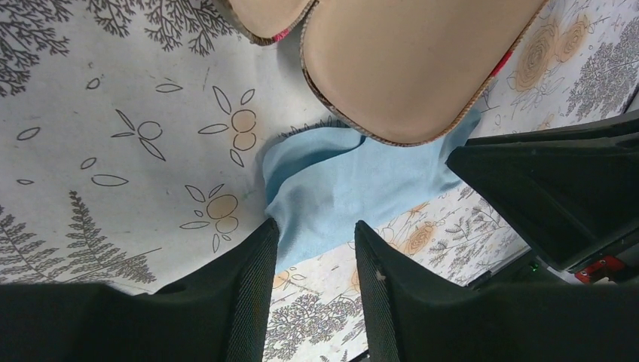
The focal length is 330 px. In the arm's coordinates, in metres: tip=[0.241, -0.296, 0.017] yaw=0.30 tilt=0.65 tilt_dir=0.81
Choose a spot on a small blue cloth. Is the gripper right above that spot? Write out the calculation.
Small blue cloth: pixel (342, 179)
Going straight down, the gripper lands at: (307, 215)
Offset right in the picture ~ 0.022 m
Offset up in the picture ~ 0.012 m
Picture right, in the arm's axes = (cos(yaw), sin(yaw)) = (cos(0.30), sin(0.30)) = (0.955, 0.296)
Picture up, in the arm's axes = (-sin(yaw), cos(yaw)) = (-0.296, 0.955)
Move = offset right * picture right + offset up * picture up = 0.022 * (0.955, 0.296) + 0.012 * (-0.296, 0.955) = (0.017, 0.018) m
Goal = tip + move = (0.241, -0.296) + (0.017, 0.018) = (0.258, -0.278) m
Length of the move = sqrt(0.017**2 + 0.018**2) = 0.025 m
Lined up (within 0.02 m)? 0.025 >= 0.02, so no
